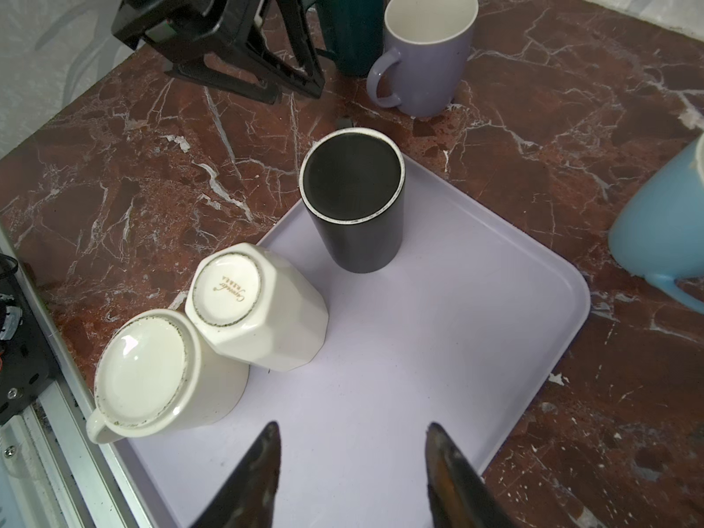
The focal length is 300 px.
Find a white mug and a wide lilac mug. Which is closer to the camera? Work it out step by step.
White mug: pixel (164, 386), depth ≈ 20.2 cm
Wide lilac mug: pixel (428, 28), depth ≈ 32.7 cm
Comparison: 20.2 < 32.7
Answer: white mug
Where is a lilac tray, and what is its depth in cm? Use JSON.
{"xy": [452, 331], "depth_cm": 26.5}
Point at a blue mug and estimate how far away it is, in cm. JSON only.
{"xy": [698, 224], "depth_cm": 18.5}
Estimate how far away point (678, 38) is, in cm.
33.6
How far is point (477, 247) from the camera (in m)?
0.286
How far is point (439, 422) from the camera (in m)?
0.243
